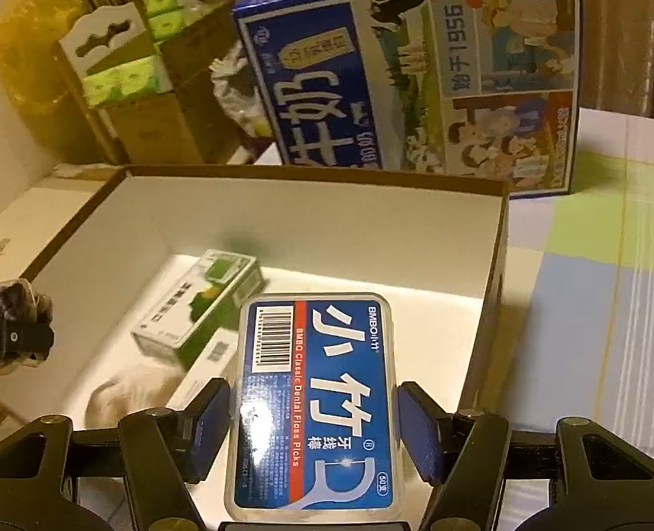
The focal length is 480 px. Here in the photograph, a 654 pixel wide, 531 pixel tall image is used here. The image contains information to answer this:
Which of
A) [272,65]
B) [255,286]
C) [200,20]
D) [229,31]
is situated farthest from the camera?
[229,31]

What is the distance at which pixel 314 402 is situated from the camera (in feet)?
0.435

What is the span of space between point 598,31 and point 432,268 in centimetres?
130.7

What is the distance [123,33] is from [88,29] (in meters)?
0.133

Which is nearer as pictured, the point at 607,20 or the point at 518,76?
the point at 518,76

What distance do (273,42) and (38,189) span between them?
1.435m

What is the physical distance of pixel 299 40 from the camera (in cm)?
35.1

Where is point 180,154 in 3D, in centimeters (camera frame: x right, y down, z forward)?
(-38.8, -29.7, 121.7)

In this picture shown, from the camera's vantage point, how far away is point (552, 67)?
13.56 inches

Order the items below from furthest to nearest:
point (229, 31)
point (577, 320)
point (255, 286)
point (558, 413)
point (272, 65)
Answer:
point (229, 31), point (255, 286), point (272, 65), point (577, 320), point (558, 413)

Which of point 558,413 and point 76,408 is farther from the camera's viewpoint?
point 76,408

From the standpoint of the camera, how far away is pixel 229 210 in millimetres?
411

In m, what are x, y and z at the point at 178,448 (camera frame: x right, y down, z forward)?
(-0.031, 0.038, 0.093)

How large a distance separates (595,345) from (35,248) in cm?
132.5

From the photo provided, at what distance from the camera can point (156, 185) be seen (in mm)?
422

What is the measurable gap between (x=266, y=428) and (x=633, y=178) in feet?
1.587

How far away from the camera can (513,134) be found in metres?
0.397

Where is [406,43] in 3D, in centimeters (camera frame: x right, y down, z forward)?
(6.3, -17.5, 34.6)

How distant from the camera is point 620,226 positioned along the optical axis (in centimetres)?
39.3

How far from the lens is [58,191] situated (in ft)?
4.467

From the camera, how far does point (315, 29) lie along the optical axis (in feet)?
1.128

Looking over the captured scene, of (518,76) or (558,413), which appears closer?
(558,413)

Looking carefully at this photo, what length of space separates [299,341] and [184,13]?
1.403 meters
